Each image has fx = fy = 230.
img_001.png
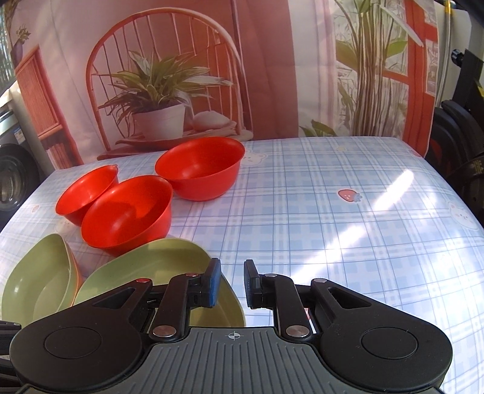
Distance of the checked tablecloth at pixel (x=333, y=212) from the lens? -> 23.8cm
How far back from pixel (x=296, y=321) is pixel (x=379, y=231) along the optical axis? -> 14.5cm
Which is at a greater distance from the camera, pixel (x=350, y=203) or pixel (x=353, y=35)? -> Pixel (x=353, y=35)
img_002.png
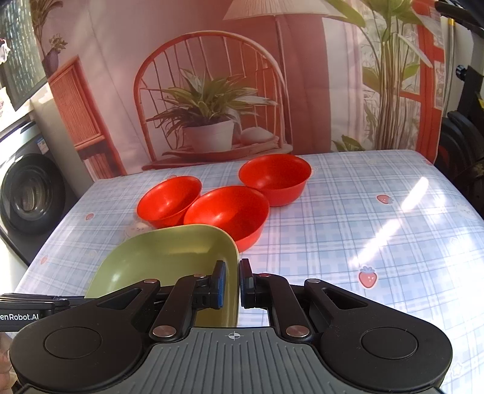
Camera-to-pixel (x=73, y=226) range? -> 45.5cm
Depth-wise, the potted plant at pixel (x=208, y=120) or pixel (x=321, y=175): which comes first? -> Pixel (x=321, y=175)
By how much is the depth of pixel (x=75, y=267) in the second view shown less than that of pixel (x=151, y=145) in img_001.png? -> 21.3cm
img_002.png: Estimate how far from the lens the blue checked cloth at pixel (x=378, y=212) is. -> 30.1cm
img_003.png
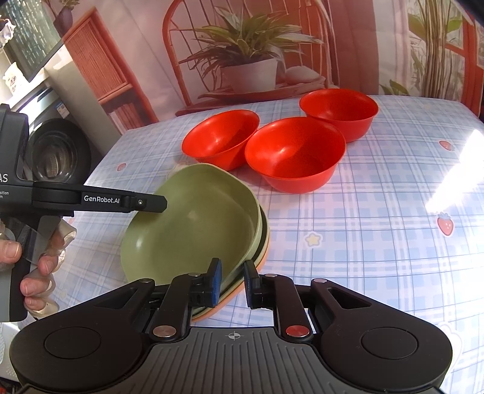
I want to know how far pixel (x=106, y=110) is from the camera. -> 64.0cm
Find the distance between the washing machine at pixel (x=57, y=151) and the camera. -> 107.3cm
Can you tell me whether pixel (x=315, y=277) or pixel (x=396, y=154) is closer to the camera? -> Pixel (x=315, y=277)
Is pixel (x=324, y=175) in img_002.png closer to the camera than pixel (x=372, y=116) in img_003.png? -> No
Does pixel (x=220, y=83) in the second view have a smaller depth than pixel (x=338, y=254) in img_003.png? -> No
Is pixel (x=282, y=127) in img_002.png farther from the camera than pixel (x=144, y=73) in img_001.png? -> Yes
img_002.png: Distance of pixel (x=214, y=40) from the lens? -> 41.6cm
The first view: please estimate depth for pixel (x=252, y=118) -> 50.3cm
